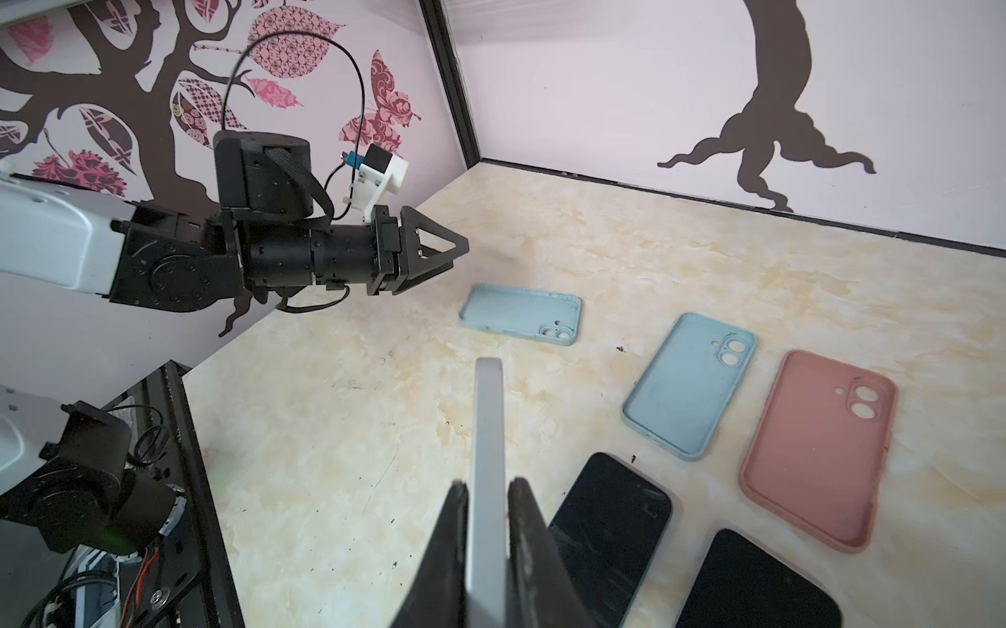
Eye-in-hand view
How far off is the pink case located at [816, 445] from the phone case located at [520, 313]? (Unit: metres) 0.307m.
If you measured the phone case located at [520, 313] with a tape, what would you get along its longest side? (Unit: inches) 6.6in.
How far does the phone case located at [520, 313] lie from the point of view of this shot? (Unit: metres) 0.473m.
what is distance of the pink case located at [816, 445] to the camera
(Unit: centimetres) 28.2cm.
